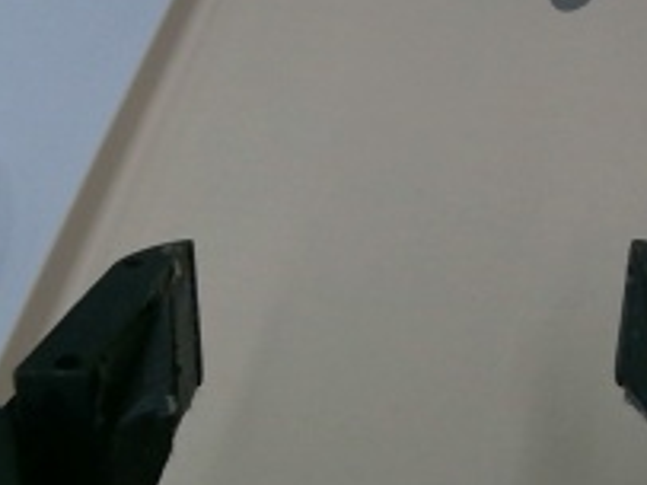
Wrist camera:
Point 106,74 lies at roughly 341 mm from the camera.
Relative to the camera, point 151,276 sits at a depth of 91 mm.
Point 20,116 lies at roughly 363 mm from the camera.
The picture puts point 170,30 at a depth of 312 mm.
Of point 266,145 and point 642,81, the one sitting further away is point 266,145.
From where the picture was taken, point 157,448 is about 84 mm away.
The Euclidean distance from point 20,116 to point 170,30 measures 105 mm.
